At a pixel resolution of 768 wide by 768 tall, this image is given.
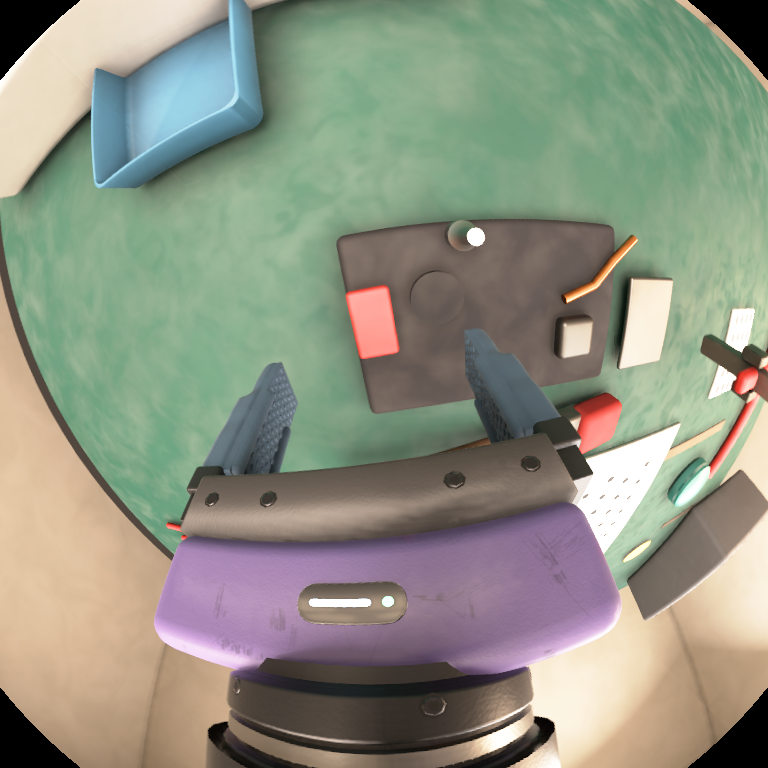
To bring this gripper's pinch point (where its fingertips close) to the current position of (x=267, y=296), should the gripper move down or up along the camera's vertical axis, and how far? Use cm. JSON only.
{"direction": "up", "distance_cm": 5.6}

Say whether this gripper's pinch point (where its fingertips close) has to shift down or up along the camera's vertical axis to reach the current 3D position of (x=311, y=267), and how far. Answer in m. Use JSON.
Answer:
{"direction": "up", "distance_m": 0.072}

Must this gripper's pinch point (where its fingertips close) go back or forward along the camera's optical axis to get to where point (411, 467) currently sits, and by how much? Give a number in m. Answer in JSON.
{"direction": "back", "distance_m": 0.088}

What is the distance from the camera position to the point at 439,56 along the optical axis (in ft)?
0.36

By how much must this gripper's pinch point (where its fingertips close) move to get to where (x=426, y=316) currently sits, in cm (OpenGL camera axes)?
(3.3, 3.7, -3.8)

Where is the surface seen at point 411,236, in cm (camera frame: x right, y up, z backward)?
(1.7, 9.3, -17.0)

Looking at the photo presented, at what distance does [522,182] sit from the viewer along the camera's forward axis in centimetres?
15.9

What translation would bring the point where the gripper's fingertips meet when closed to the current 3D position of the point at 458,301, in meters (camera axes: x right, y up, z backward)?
(0.054, 0.047, -0.033)

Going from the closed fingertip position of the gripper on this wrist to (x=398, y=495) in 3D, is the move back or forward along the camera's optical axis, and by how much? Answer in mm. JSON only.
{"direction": "back", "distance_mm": 94}

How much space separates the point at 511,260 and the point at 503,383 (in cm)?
12.3

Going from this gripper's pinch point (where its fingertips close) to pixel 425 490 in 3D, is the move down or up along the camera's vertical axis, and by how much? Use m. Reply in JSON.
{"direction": "down", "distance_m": 0.031}

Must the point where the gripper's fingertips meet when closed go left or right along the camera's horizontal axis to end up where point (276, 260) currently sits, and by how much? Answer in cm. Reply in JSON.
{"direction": "left", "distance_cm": 7.1}

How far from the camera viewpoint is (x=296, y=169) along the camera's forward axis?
154 millimetres

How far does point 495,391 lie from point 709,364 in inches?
17.88

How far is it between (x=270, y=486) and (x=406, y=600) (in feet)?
0.14

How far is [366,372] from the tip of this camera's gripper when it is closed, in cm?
6.5

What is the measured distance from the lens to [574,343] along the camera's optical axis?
0.19 metres

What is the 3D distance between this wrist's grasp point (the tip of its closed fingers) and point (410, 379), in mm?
73

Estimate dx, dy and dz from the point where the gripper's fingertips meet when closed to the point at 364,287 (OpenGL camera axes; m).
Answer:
(-0.008, 0.055, -0.033)

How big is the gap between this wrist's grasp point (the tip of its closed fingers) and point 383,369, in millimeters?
63
